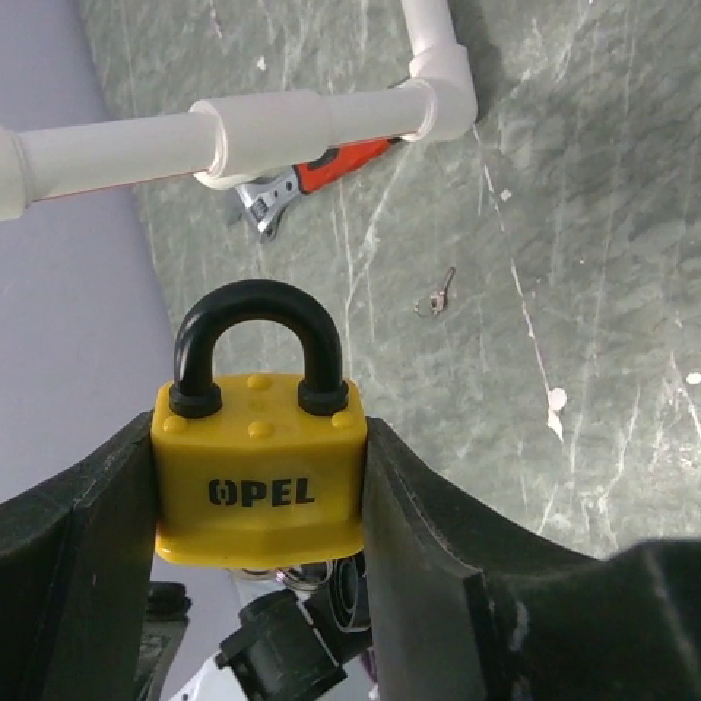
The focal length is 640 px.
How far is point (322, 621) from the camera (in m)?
0.541
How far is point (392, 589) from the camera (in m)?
0.093
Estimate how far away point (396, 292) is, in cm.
46.9
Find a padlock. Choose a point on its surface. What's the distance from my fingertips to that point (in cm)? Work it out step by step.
Where the fingertips would meet: pixel (262, 427), depth ≈ 14.9 cm
Padlock: pixel (256, 434), depth ≈ 12.5 cm
Forward = object depth - fingertip depth = 12.5 - 14.9 = -2.4 cm
Right of the fingertips ≈ 0.0 cm
Down from the fingertips ≈ -0.2 cm
Total distance = sqrt(forward^2 + right^2 + down^2) = sqrt((-2.4)^2 + 0.0^2 + (-0.2)^2) = 2.4 cm
